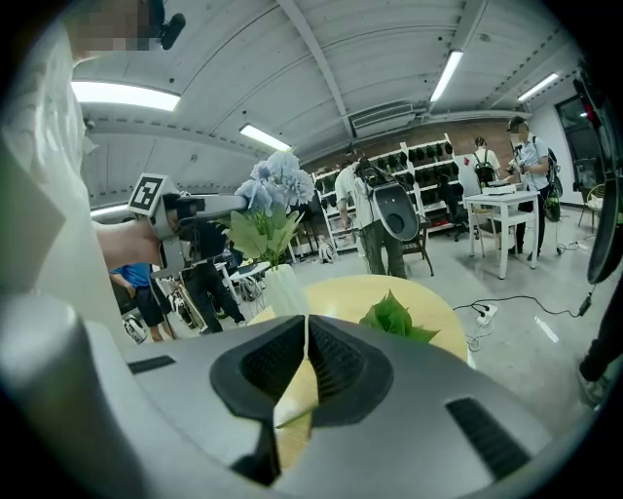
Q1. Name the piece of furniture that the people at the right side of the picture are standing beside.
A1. A white table

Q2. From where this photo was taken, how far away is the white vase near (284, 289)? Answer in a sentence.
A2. From the viewpoint of this photo, the white vase near (284, 289) is 0.8 feet away.

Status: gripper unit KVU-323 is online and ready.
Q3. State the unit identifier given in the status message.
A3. KVU-323

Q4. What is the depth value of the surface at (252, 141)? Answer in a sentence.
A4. In camera coordinates, the surface at (252, 141) has a depth of 8.3 feet.

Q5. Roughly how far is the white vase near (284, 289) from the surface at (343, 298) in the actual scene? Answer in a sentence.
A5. The surface at (343, 298) lies at a distance from the white vase near (284, 289) of about 1.0 feet.

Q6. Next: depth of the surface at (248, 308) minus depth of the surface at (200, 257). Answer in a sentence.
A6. Measured from the camera, the surface at (248, 308) sits behind the surface at (200, 257) by 6.2 feet.

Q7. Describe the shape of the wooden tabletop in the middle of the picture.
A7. The tabletop is round.

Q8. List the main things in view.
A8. Flowers, vase, green leaves, tables, people, shelves, ceiling lights, power cord, gripper

